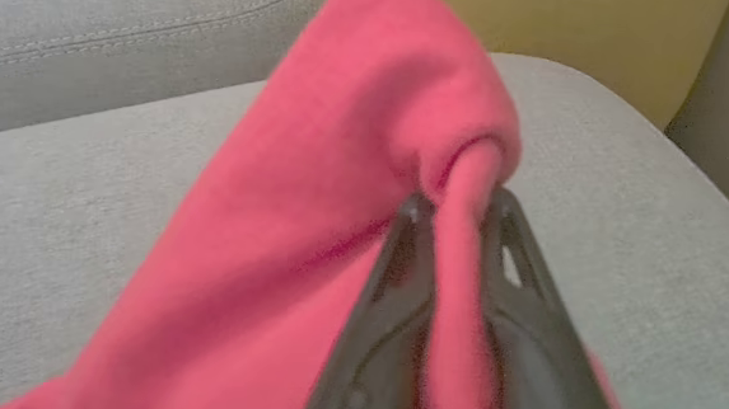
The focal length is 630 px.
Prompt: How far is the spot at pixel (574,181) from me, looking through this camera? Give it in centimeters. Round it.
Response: 28 centimeters

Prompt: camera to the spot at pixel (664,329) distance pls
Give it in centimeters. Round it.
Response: 22 centimeters

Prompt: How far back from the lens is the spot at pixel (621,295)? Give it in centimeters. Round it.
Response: 23 centimeters

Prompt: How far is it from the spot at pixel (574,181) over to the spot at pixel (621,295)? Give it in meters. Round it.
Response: 0.07 meters

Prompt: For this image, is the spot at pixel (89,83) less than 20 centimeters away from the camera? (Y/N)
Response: N

